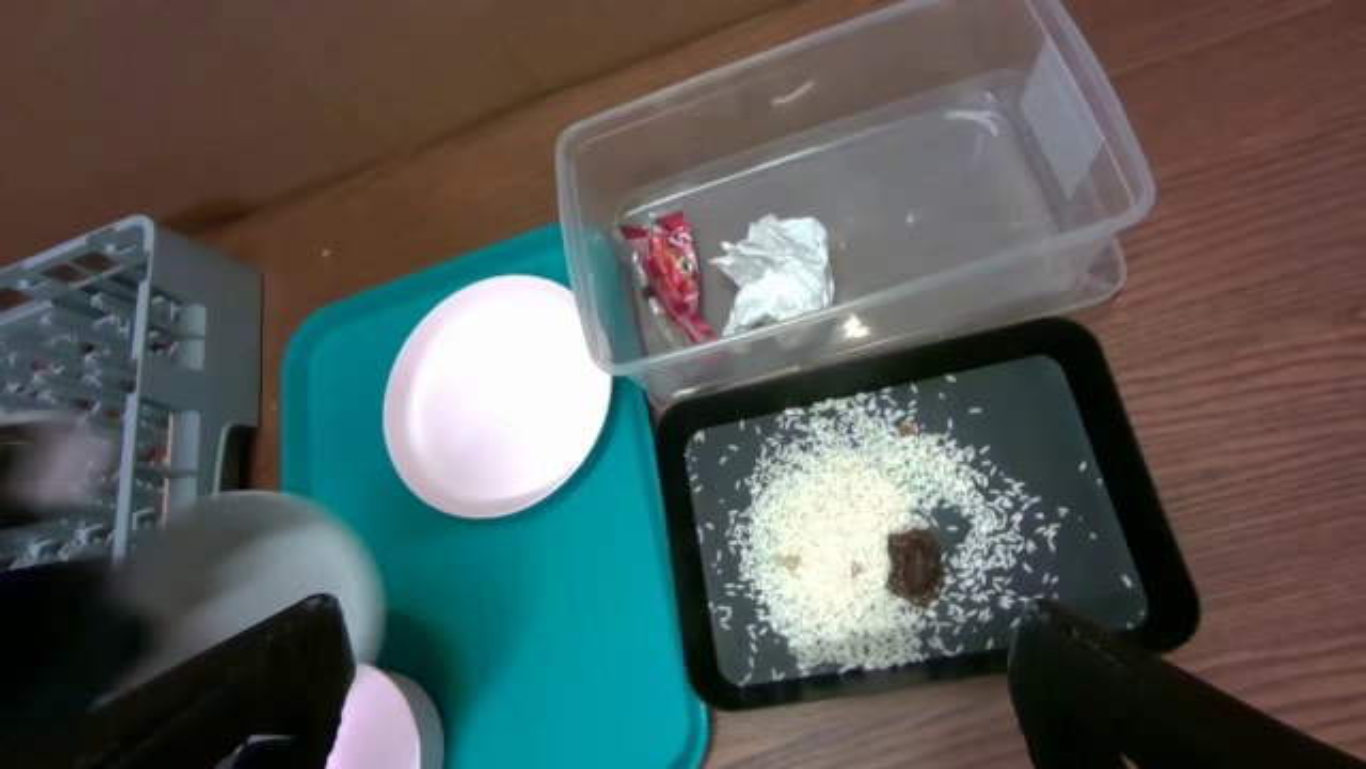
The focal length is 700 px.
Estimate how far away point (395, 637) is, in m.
0.495
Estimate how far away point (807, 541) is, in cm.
43.4
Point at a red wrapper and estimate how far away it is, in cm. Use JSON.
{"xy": [662, 242], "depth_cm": 51.1}
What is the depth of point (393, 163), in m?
0.647
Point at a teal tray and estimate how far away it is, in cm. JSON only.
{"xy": [534, 620], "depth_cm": 47.1}
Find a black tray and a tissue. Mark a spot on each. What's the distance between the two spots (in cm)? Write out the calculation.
Black tray: pixel (1055, 394), depth: about 42.3 cm
Tissue: pixel (775, 263), depth: about 44.6 cm
Difference across the image: about 18.8 cm
Depth difference = 44.6 - 42.3 = 2.3 cm
Distance = sqrt(difference across the image^2 + depth difference^2) = sqrt(18.8^2 + 2.3^2) = 18.9 cm
